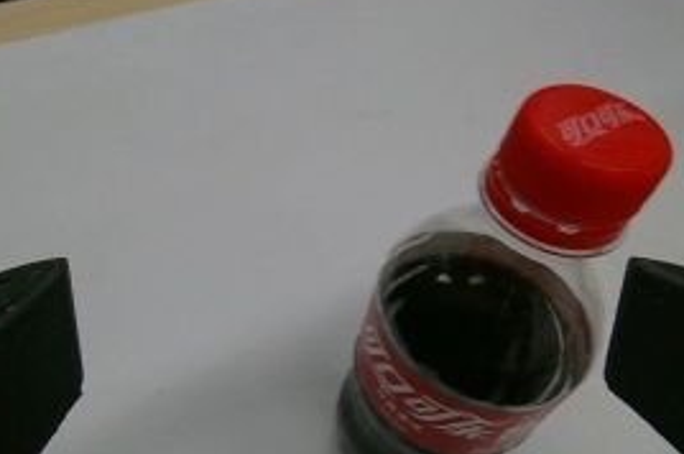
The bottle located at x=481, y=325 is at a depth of 147 mm.
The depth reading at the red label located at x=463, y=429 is 152 mm.
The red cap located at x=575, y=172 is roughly 35 mm across.
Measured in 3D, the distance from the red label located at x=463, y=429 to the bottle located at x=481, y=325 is 30 mm.
